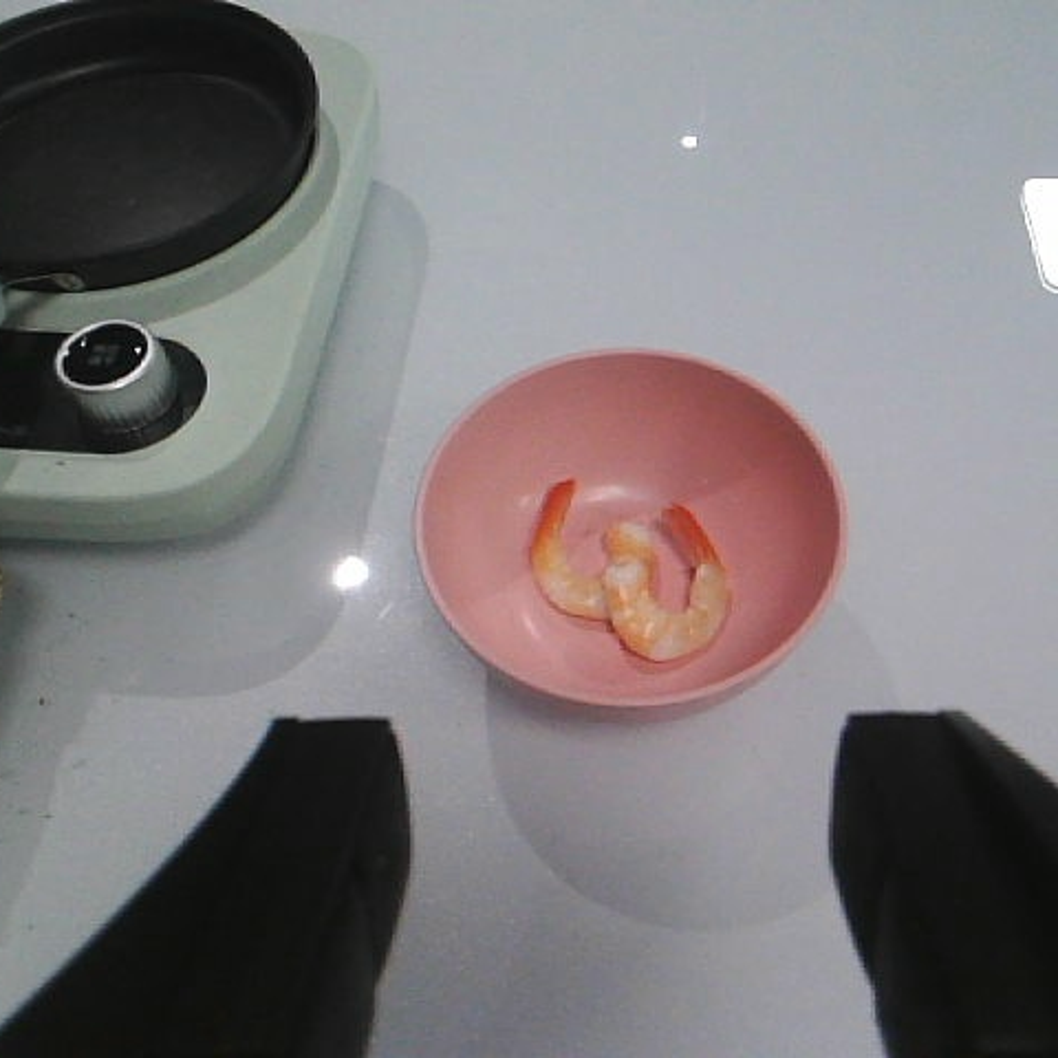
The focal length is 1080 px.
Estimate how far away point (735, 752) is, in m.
0.358
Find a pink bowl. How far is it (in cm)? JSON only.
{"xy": [653, 430], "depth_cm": 39.2}
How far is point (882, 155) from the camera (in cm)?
52.8
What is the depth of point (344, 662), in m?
0.378
